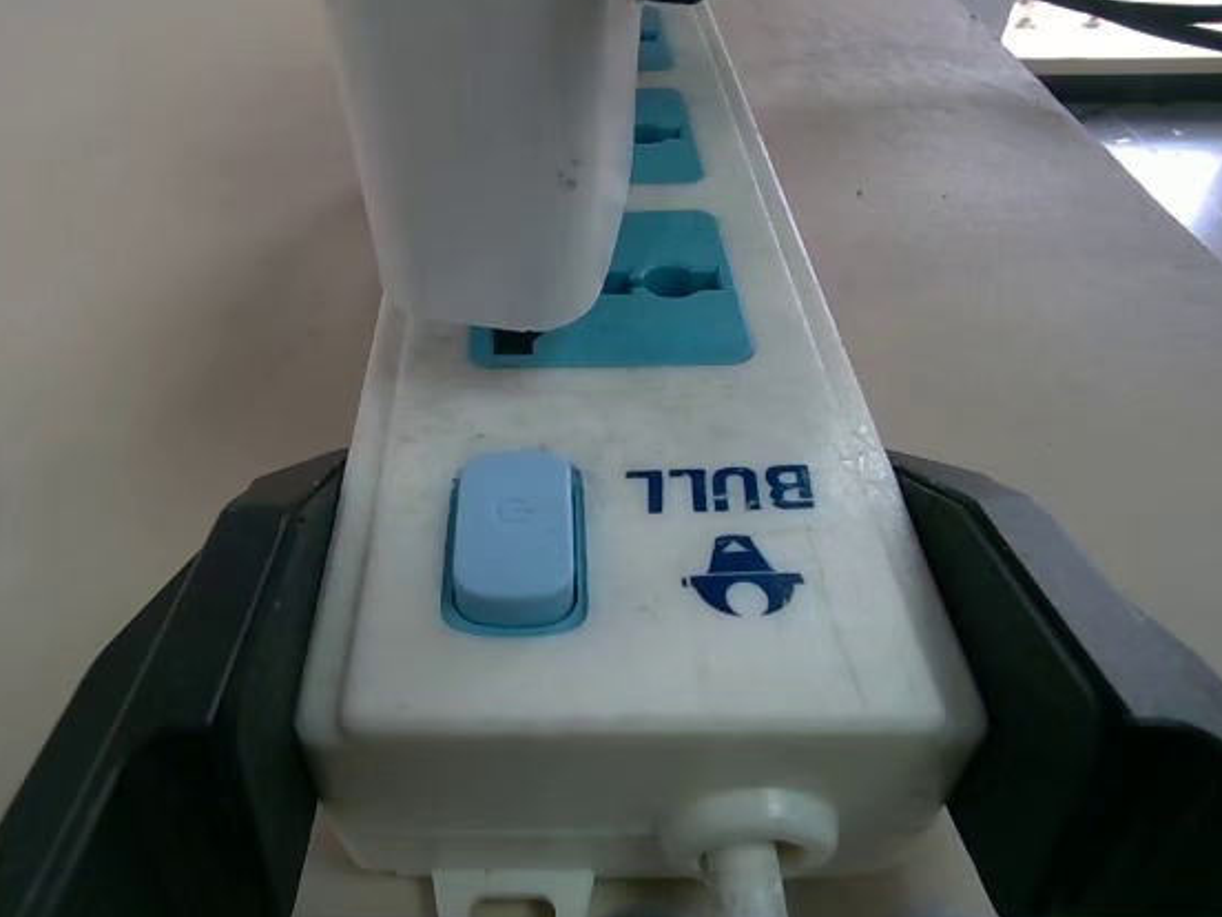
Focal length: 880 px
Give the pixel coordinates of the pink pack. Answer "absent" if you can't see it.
absent

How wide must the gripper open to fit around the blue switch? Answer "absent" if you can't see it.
~0.012 m.

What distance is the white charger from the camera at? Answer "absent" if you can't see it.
~0.072 m.

